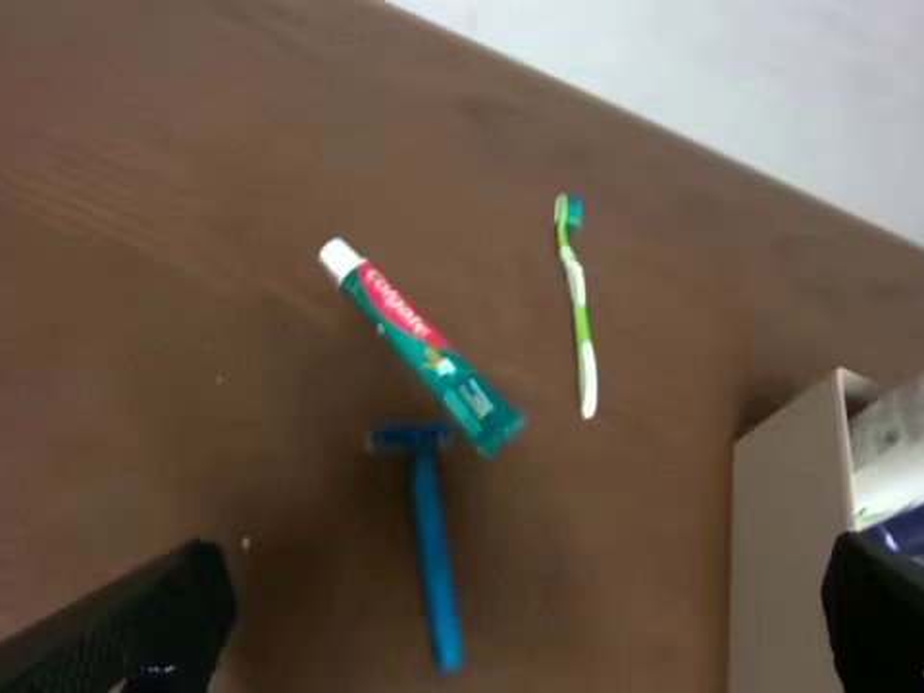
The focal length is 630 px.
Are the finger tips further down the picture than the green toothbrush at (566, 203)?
Yes.
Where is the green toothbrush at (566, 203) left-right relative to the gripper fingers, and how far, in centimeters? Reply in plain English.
Lining my fingers up with the green toothbrush at (566, 203) takes a sideways move of 3.8 cm right.
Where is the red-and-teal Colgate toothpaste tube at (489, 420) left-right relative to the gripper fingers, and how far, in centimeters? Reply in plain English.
Lining my fingers up with the red-and-teal Colgate toothpaste tube at (489, 420) takes a sideways move of 1.3 cm left.
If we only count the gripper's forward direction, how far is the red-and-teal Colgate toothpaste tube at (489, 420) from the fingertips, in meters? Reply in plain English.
To be level with the red-and-teal Colgate toothpaste tube at (489, 420), the gripper must still advance 0.208 m.
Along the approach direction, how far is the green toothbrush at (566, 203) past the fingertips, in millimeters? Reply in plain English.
The approach-axis offset between the TCP and the green toothbrush at (566, 203) is 385 mm.
